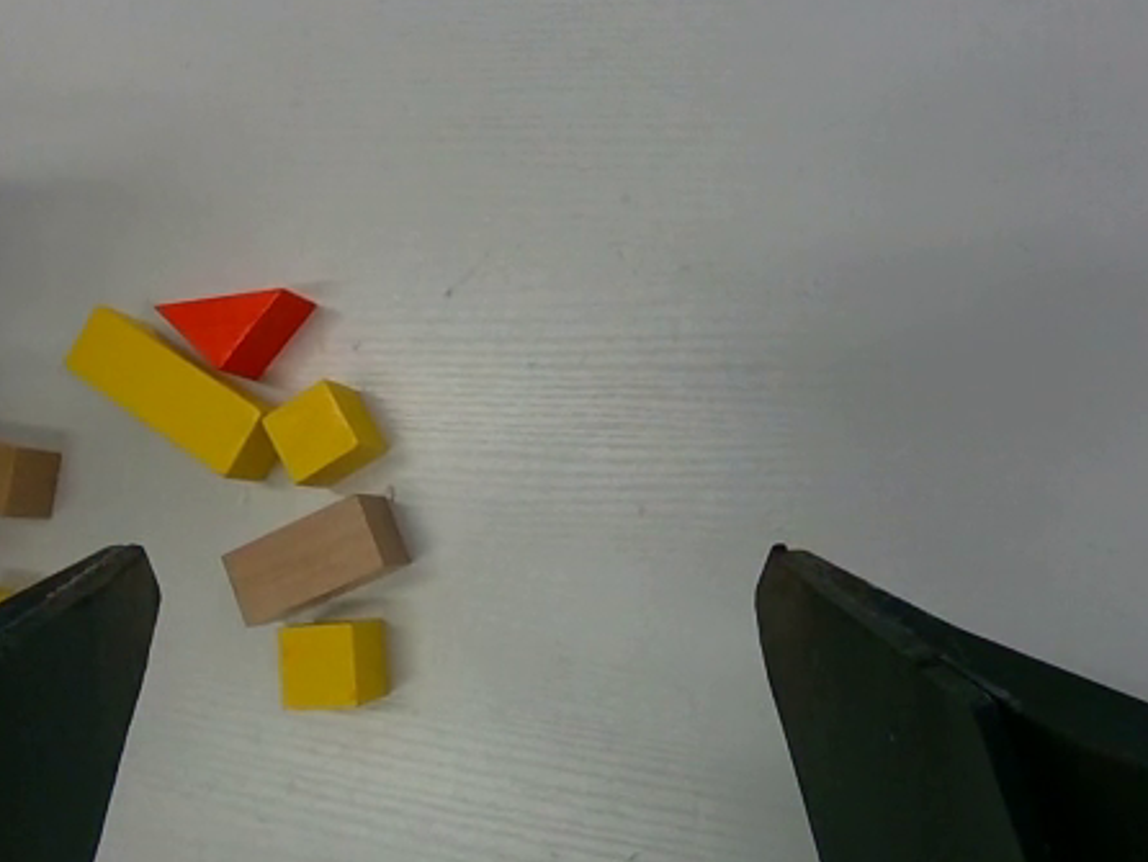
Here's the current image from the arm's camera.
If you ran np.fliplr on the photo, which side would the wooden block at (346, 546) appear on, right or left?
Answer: Right
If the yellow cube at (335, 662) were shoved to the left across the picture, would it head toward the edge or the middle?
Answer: The edge
